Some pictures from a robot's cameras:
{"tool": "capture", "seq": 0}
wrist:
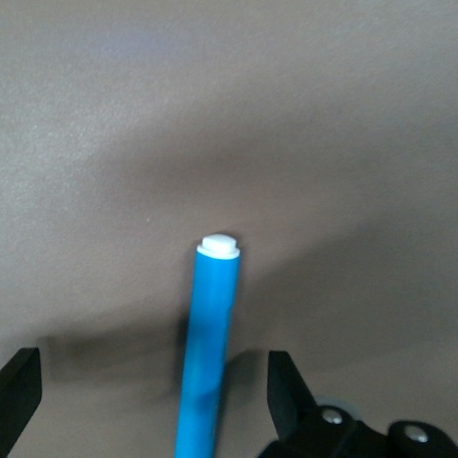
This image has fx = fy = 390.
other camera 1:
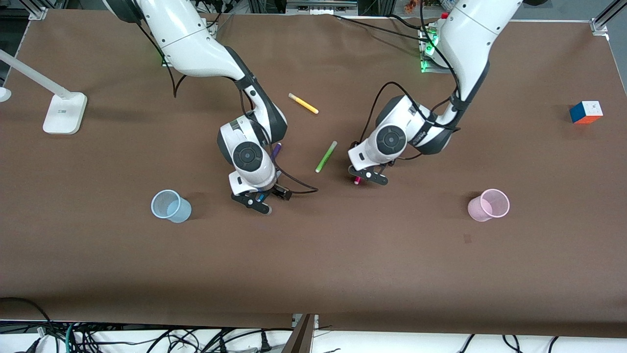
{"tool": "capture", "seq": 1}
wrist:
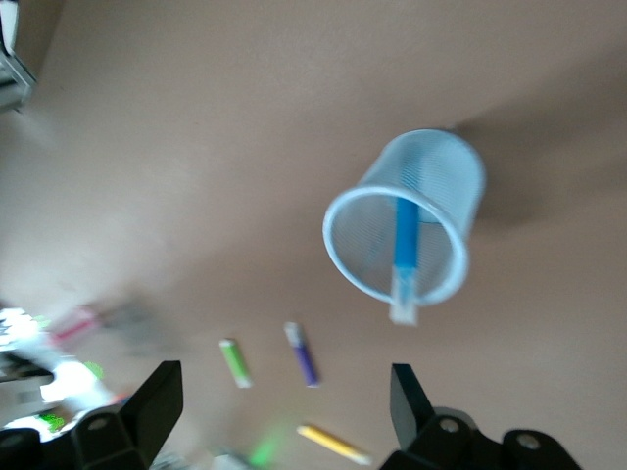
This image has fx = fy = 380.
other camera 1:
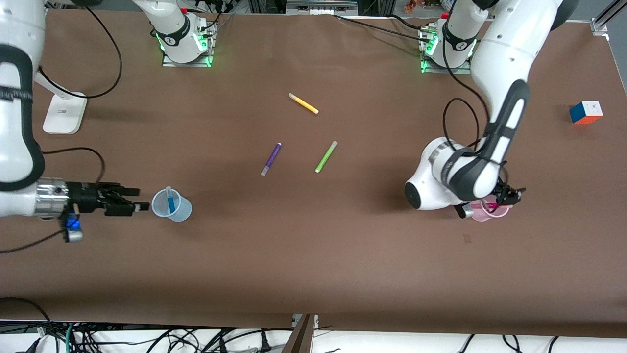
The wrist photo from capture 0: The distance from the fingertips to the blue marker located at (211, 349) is 1.2 inches.
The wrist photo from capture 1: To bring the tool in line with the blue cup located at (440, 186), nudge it right.
